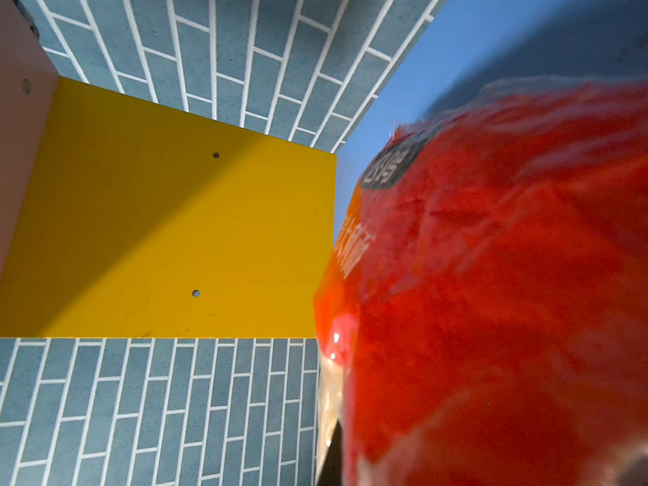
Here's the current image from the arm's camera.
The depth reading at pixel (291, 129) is 51.2 cm.
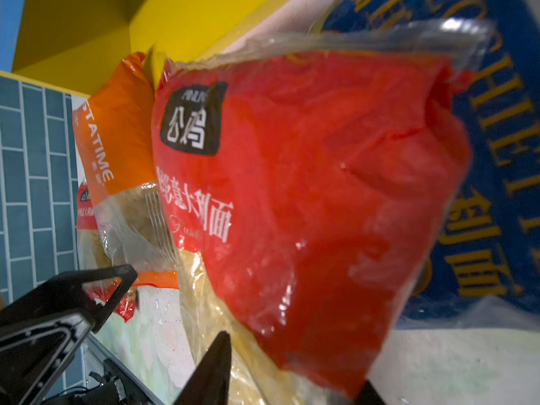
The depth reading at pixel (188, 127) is 10.7 cm.
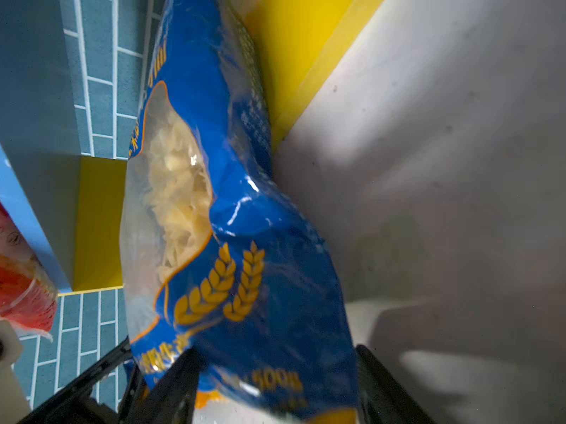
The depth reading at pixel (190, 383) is 7.5 cm.
